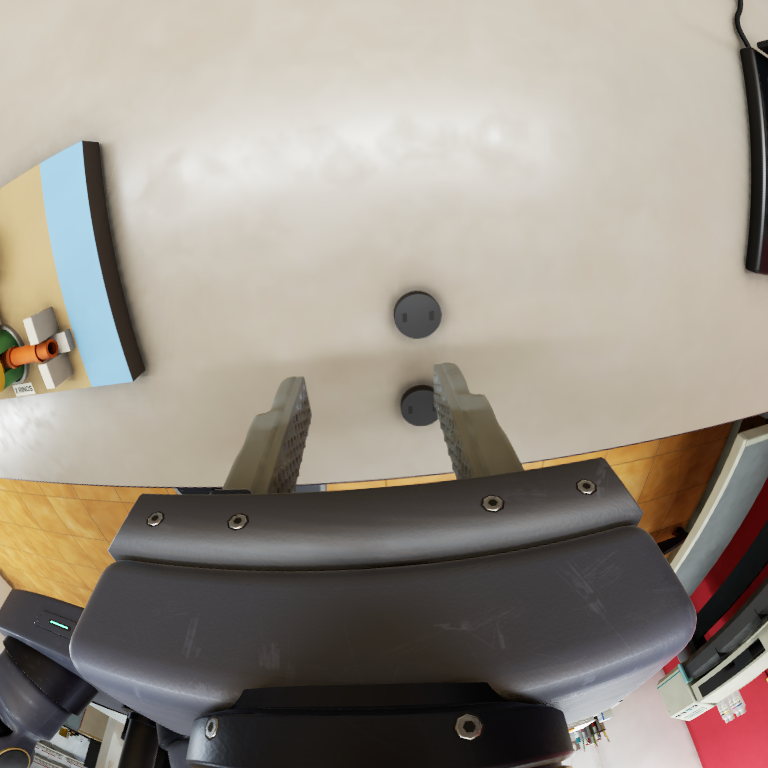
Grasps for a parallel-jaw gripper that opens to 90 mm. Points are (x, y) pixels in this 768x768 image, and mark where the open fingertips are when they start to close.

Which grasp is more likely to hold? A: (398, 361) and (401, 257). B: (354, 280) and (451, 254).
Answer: A

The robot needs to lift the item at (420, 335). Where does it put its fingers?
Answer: [[379, 326], [451, 297]]

